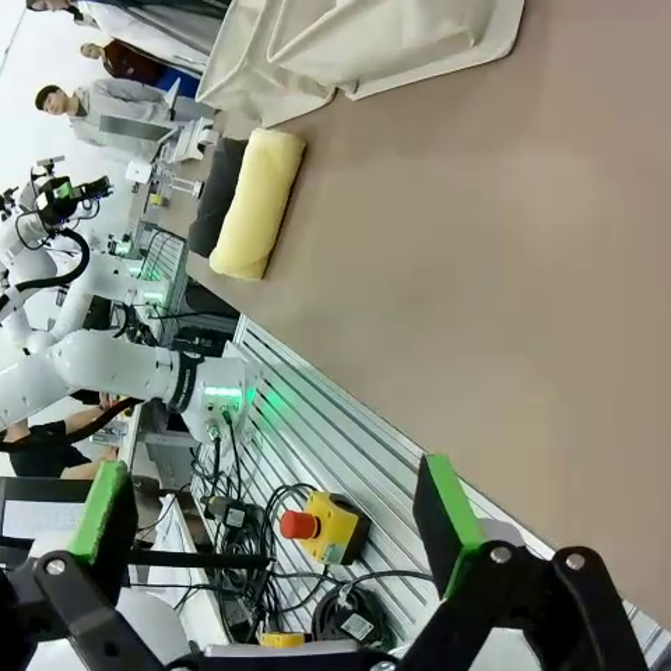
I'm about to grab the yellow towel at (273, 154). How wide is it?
7.0 centimeters.
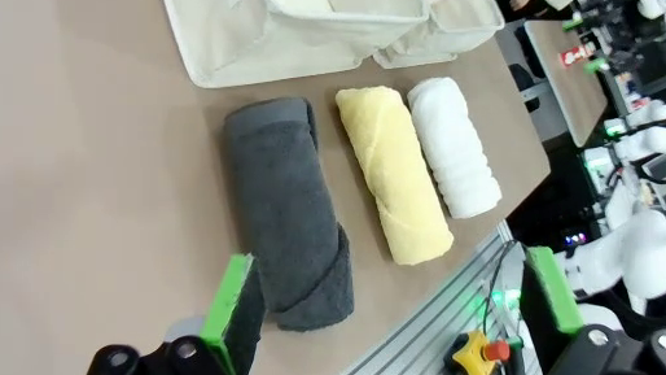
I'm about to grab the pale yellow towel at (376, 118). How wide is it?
7.1 centimeters.
